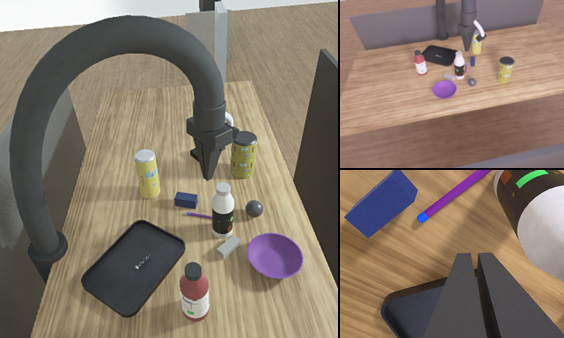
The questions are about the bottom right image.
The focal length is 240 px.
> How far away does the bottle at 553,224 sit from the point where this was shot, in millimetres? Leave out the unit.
113
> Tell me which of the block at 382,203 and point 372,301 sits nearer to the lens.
block at 382,203
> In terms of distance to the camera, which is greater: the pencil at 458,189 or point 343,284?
point 343,284
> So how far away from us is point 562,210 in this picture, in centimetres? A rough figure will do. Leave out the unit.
11
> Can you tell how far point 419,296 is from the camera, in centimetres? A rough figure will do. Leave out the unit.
28
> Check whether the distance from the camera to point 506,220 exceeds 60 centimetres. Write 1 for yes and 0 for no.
0
